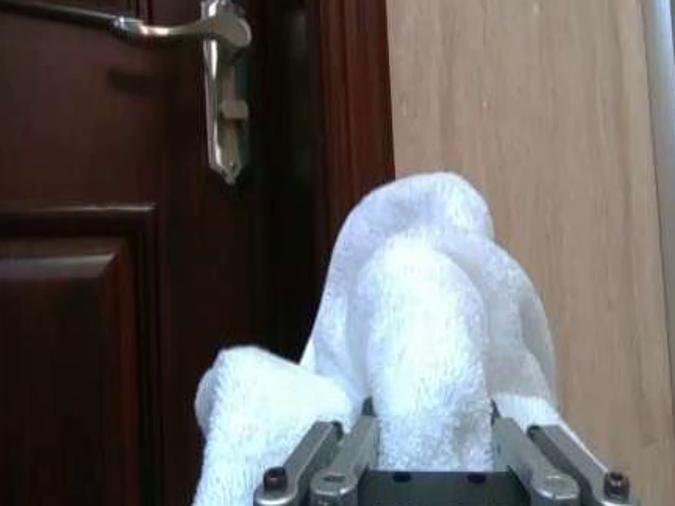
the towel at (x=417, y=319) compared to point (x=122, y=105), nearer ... The towel at (x=417, y=319)
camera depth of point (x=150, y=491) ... 49 cm
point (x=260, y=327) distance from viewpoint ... 54 cm
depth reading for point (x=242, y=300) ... 54 cm
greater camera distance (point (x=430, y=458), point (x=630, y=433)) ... Point (x=630, y=433)
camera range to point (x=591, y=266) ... 64 cm
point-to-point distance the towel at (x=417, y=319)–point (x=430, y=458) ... 4 cm
